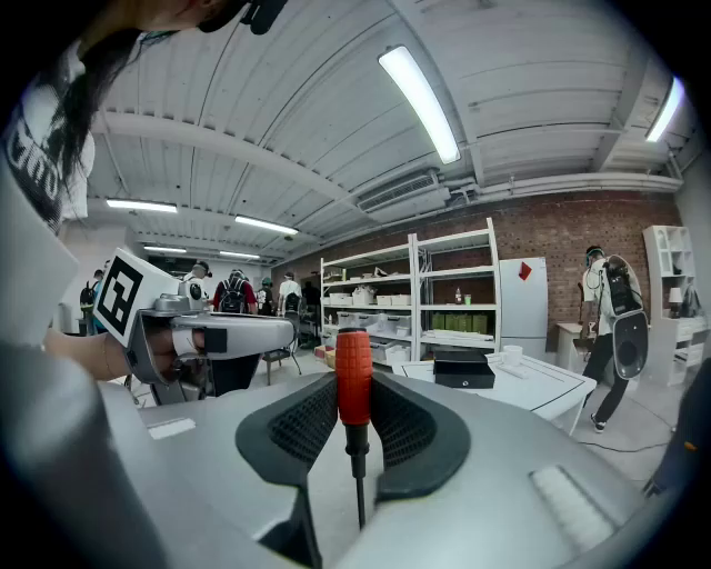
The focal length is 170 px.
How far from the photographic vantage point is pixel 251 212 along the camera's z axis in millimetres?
3116

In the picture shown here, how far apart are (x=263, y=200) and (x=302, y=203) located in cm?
75.7

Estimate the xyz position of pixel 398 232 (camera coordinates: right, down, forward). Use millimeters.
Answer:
(890, -1115, 3208)

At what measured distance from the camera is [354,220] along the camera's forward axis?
12.659ft

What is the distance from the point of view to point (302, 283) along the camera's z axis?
5169 mm

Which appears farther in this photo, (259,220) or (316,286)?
(316,286)

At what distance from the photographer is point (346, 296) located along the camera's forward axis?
10.481 ft

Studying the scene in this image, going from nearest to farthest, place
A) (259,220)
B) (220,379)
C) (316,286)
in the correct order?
1. (220,379)
2. (259,220)
3. (316,286)

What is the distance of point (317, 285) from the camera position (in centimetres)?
472.5

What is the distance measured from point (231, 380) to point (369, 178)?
2901mm

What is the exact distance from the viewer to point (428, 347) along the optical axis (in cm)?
260.9

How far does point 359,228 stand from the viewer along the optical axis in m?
3.855

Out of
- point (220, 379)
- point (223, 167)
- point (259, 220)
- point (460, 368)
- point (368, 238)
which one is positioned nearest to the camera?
point (220, 379)

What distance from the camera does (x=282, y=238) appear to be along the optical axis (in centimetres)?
472.9

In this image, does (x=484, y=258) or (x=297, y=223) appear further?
(x=297, y=223)

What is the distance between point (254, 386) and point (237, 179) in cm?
312.7

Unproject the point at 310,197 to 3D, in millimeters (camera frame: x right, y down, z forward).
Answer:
(-804, -1688, 2828)

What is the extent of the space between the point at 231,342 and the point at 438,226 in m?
3.224

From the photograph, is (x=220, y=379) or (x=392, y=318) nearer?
(x=220, y=379)

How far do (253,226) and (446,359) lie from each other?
4707 mm

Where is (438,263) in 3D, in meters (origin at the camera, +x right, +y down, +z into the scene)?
(1.440, -0.416, 2.666)

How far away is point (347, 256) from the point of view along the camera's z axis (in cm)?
415.7

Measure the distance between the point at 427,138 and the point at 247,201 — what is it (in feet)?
10.381
